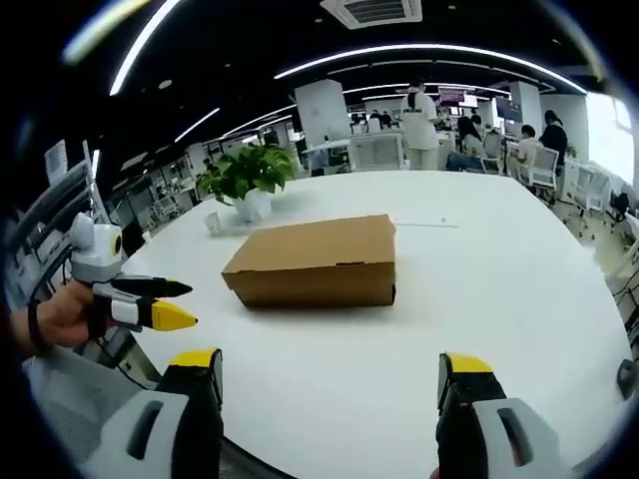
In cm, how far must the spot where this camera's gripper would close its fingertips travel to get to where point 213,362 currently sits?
8.2

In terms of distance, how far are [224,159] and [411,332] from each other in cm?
73.1

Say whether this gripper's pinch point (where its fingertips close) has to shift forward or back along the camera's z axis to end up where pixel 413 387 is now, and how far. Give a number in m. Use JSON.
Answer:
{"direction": "forward", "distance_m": 0.081}

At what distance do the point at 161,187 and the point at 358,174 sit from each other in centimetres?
601.9

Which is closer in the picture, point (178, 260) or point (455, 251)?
point (455, 251)

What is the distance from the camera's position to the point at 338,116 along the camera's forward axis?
4736 mm

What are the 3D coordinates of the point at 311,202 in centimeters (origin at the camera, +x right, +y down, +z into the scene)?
(-7.7, -22.1, 83.2)

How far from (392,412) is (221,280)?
0.482 metres

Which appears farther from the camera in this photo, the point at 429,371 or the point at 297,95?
the point at 297,95

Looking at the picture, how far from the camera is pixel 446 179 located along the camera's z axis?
31.48 inches

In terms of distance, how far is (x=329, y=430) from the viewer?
18.5cm

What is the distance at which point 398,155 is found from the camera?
164.8 cm

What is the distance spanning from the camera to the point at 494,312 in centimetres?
25.3

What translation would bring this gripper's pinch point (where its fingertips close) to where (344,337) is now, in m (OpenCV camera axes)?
(0.011, 0.066, 0.170)

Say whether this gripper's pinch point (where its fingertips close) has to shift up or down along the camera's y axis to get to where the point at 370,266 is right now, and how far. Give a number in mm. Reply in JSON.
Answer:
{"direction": "up", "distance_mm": 41}

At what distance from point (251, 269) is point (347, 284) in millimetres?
162

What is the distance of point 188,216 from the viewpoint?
4.378 ft

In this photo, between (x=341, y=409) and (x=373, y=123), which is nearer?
(x=341, y=409)

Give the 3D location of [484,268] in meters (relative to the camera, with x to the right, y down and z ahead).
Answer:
(0.304, 0.024, 0.334)

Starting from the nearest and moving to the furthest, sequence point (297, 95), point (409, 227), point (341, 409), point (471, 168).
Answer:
point (341, 409) < point (409, 227) < point (471, 168) < point (297, 95)

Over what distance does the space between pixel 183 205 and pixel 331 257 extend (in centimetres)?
568.4

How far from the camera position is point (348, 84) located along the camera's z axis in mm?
4541

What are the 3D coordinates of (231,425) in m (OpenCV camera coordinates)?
(-0.135, 0.231, 0.195)

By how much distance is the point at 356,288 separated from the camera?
316 mm

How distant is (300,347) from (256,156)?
2.169ft

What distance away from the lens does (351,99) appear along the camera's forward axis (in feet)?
16.189

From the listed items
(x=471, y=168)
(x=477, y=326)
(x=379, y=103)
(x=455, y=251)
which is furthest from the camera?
(x=379, y=103)
